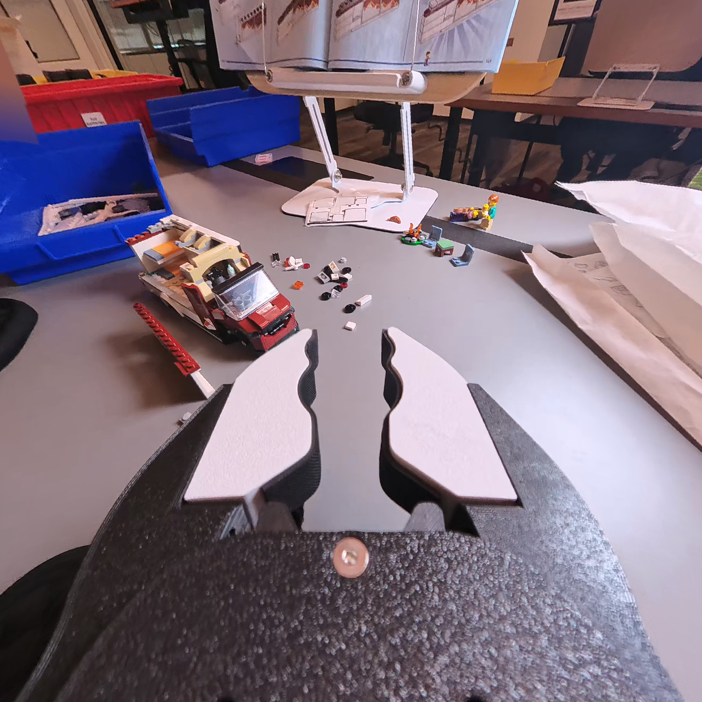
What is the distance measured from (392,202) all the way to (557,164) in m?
3.266

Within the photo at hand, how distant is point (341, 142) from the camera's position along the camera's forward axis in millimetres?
3497

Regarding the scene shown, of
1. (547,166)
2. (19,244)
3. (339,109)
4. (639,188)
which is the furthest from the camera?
(339,109)

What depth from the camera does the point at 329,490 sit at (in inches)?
7.30

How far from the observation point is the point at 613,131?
1154 mm

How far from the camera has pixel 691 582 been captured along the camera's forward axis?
0.148 m

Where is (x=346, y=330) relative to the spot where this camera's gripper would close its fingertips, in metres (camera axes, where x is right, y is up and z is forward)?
(-0.004, 0.012, 0.139)

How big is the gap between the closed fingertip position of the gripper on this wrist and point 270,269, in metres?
0.255

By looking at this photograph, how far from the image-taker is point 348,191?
1.620ft

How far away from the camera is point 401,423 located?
0.262 ft

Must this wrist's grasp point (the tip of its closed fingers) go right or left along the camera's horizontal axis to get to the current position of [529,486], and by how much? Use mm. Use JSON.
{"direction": "right", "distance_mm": 40}

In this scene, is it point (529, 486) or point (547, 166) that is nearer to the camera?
point (529, 486)

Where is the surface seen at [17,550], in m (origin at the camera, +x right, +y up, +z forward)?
(-0.193, -0.115, 0.170)

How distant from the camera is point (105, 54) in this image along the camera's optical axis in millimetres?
4975

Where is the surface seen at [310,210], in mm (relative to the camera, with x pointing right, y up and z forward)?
(-62, 219, 459)

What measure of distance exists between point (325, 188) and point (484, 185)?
2143mm

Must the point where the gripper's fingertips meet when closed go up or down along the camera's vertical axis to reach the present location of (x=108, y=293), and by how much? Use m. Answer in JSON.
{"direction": "up", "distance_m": 0.058}

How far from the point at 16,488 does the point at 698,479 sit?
43.4 centimetres

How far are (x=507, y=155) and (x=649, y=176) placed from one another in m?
1.215

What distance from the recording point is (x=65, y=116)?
2.102 feet

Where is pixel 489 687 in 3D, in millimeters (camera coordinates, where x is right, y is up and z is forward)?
(18, -43, 37)

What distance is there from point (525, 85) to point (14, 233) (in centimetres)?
180.9

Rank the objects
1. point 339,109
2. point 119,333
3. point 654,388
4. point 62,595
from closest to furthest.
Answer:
point 62,595
point 654,388
point 119,333
point 339,109

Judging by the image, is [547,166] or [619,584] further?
[547,166]

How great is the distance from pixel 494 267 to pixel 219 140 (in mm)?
642

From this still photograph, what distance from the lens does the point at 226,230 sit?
44.1 centimetres

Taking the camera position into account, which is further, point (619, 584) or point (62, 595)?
point (62, 595)
